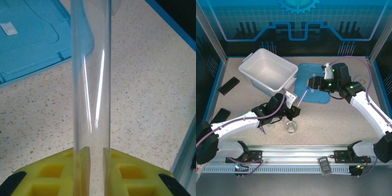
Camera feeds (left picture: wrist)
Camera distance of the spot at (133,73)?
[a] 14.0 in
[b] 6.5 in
a

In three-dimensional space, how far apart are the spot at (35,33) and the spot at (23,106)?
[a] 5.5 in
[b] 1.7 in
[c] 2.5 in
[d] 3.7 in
a

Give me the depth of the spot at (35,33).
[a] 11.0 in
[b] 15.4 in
a

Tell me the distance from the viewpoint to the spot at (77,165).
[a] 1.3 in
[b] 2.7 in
b

